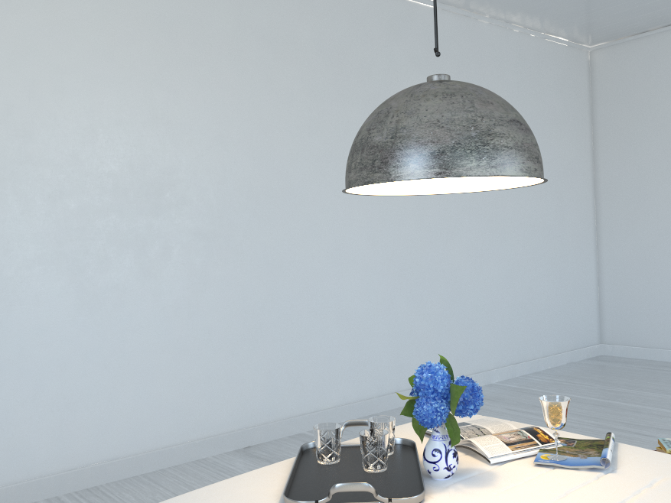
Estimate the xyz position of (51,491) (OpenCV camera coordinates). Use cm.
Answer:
(-169, 143, 409)

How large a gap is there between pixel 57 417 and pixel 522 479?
3.11 metres

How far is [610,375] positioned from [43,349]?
532 cm

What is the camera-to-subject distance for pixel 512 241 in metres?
7.00

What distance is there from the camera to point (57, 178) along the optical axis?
4173 millimetres

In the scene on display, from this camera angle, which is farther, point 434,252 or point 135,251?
point 434,252

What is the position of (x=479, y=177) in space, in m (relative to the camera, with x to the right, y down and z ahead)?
(0.48, -0.25, 2.25)

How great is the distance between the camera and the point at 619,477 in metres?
1.98

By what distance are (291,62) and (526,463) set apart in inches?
154

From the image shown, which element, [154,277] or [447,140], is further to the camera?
[154,277]

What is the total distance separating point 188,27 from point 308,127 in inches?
46.4

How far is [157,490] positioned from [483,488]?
2750mm

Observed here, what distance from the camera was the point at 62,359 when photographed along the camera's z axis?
417 centimetres

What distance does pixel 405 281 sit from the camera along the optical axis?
6020mm

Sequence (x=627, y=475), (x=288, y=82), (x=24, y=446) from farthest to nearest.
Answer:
1. (x=288, y=82)
2. (x=24, y=446)
3. (x=627, y=475)

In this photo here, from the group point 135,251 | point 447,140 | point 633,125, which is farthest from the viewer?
point 633,125

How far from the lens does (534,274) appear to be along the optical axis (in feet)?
23.7

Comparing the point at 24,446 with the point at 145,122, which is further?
the point at 145,122

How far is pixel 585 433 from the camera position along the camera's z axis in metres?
4.84

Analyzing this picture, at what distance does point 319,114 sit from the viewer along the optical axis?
17.9 feet

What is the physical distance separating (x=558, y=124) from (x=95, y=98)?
5.21 m

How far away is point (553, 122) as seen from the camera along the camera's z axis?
7.52 m

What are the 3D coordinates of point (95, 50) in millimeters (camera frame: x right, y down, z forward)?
(-1517, -1269, 4332)
